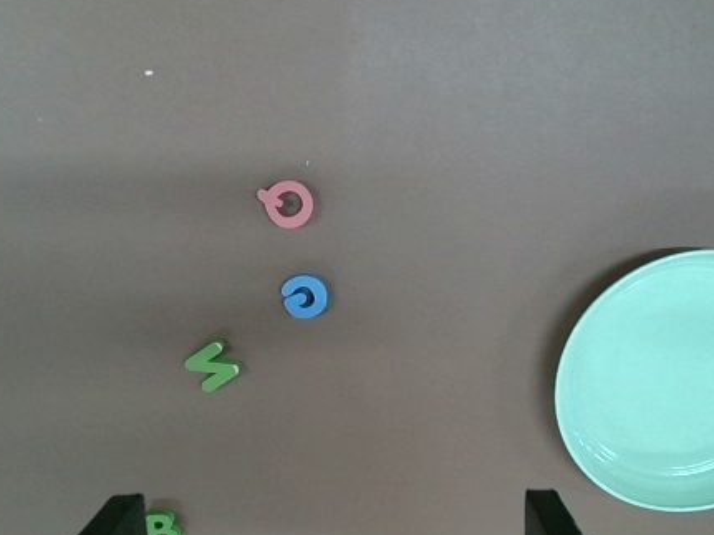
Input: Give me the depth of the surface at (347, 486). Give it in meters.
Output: About 0.49 meters from the camera.
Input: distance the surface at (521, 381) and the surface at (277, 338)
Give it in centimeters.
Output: Looks like 18 centimeters.
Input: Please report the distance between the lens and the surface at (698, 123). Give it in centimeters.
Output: Maybe 42 centimeters.
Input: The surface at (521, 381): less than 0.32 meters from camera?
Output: no
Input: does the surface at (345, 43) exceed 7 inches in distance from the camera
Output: yes
